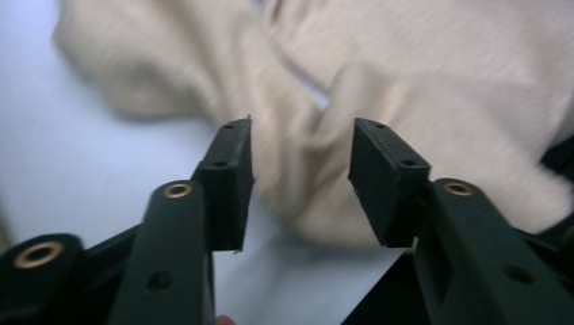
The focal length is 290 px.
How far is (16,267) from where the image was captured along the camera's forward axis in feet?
0.17

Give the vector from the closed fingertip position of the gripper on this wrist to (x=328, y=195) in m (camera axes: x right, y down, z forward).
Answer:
(0.013, 0.019, 0.019)

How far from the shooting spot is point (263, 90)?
14.9 cm

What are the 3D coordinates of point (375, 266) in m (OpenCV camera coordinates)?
(0.038, 0.044, 0.125)

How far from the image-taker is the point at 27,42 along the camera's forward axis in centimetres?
19.0

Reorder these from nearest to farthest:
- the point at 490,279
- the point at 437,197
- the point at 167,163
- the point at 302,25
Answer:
the point at 490,279
the point at 437,197
the point at 167,163
the point at 302,25

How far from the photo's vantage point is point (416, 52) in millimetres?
189

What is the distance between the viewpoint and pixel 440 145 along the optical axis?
0.14 meters

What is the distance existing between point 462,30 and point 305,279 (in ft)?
0.65

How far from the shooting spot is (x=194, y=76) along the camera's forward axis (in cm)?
14.1

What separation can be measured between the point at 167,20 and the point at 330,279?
0.514 ft

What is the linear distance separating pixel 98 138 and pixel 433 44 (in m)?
0.21

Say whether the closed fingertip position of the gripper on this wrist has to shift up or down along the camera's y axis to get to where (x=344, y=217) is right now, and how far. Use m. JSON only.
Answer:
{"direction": "down", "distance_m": 0.027}

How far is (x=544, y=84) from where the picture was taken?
17.6cm

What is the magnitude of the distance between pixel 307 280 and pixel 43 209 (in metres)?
0.12

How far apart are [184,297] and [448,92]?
173mm

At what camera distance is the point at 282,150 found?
0.446 feet

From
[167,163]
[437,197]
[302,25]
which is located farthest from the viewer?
[302,25]

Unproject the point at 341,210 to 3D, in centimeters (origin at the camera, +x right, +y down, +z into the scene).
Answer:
(2.3, 2.0, 12.4)

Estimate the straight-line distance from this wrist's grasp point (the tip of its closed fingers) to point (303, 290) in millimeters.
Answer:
57

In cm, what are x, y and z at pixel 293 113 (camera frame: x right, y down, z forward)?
(0.3, -2.4, 14.1)

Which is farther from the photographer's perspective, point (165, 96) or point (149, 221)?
point (165, 96)

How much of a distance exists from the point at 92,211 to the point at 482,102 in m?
0.21

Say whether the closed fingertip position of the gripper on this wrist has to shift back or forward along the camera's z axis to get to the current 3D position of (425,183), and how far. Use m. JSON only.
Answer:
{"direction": "back", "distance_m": 0.030}

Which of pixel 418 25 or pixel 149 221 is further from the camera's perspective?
pixel 418 25

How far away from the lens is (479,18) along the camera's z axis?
0.690 feet

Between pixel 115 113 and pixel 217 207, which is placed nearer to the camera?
pixel 217 207
